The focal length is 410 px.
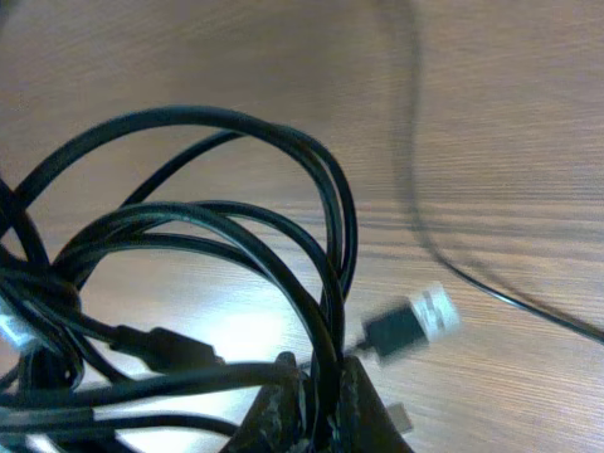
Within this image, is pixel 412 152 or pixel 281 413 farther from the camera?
pixel 412 152

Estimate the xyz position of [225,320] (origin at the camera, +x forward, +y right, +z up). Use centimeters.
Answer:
(35.7, -6.5, -8.1)

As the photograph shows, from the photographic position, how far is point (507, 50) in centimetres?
19.5

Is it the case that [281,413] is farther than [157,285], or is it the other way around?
[157,285]

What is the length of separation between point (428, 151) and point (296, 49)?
109mm

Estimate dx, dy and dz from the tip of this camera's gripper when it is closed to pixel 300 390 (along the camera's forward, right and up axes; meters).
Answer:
(-0.020, -0.006, 0.004)

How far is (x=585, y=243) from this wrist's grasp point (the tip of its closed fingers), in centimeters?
17.0

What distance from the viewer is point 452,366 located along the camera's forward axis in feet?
0.82

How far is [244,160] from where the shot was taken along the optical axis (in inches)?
12.03

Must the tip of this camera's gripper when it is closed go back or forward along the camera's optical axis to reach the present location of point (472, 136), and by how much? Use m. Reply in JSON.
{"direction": "forward", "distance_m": 0.119}

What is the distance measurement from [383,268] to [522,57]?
0.14m

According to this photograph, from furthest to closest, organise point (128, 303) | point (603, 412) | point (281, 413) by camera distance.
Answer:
point (128, 303)
point (603, 412)
point (281, 413)

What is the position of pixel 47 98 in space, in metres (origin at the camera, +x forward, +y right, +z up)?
(0.437, -0.263, 0.133)

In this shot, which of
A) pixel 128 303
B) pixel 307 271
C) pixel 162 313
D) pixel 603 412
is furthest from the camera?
pixel 128 303

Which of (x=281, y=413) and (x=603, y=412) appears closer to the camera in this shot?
(x=281, y=413)

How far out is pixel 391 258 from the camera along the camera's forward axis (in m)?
0.26

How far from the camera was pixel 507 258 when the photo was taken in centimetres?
21.6

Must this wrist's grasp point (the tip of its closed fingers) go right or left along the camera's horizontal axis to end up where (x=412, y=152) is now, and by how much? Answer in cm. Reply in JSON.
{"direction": "right", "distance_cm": 5.8}

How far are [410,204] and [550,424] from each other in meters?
0.15

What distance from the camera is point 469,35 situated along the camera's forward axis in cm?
20.3

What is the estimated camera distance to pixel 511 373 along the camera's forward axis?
0.750ft

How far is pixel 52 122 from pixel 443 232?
0.42 meters

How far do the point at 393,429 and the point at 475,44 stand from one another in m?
0.20

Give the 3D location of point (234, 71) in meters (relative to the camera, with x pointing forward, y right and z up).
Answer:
(0.293, -0.047, 0.111)

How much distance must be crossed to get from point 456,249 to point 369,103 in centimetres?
10.0

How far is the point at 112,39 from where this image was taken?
36.0 cm

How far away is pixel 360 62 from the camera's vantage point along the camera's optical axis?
9.43 inches
